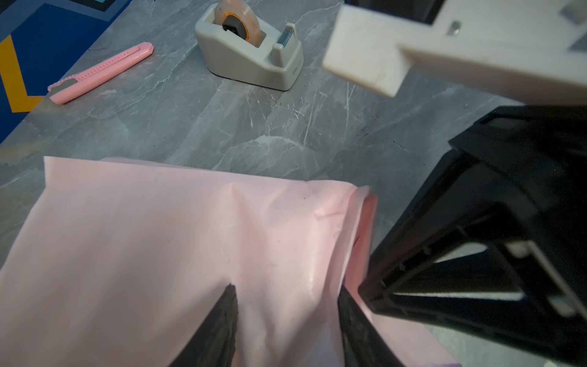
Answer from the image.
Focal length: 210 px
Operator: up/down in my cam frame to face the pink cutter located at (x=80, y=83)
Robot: up
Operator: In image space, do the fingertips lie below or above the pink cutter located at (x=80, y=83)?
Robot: below
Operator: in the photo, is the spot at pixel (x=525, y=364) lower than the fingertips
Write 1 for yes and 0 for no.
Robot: 1
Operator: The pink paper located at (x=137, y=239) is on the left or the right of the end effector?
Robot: left
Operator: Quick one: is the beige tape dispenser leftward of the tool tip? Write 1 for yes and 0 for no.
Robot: 1
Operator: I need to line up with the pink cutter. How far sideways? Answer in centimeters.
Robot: 26.8 to the left
